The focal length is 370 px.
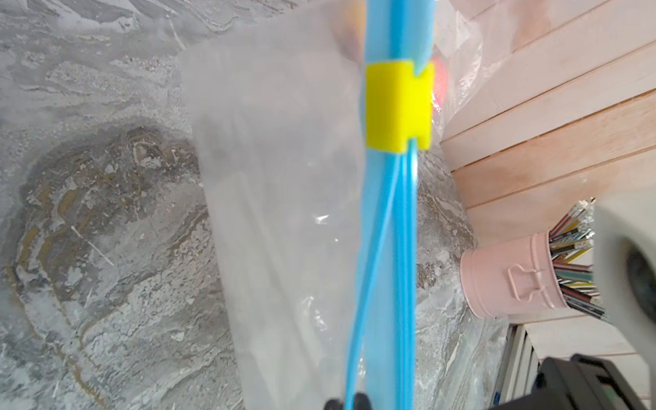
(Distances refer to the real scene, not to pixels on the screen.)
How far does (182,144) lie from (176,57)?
2.33 inches

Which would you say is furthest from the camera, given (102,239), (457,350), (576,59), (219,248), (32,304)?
(576,59)

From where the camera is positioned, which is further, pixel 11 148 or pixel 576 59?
pixel 576 59

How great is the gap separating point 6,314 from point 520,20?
1.877 feet

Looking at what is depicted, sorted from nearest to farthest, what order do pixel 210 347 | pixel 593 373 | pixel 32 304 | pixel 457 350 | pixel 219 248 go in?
pixel 593 373 → pixel 32 304 → pixel 210 347 → pixel 219 248 → pixel 457 350

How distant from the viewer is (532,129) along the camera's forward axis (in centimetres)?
51.3

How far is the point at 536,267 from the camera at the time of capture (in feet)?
1.373

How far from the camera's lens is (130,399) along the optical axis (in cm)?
18.3

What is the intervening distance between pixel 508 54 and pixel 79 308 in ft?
1.780

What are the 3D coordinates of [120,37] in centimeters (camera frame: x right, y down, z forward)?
(-12.4, -9.5, 22.7)

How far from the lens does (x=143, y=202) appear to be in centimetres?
21.1

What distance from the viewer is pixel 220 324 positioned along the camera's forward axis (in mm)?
226

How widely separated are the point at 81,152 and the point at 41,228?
0.134ft

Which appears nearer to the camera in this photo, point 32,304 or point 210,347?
point 32,304

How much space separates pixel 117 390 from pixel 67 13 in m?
0.188

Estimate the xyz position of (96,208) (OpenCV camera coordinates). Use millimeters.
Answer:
(-118, 2, 194)

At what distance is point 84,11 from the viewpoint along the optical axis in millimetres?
216

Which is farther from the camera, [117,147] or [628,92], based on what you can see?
[628,92]

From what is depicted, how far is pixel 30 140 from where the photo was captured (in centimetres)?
18.2

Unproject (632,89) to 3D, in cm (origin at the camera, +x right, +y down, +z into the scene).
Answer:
(38.3, -13.6, 43.8)

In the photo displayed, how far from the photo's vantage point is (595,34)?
1.441ft

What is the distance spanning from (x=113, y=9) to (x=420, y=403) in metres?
0.380

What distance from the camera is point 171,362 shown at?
0.658ft
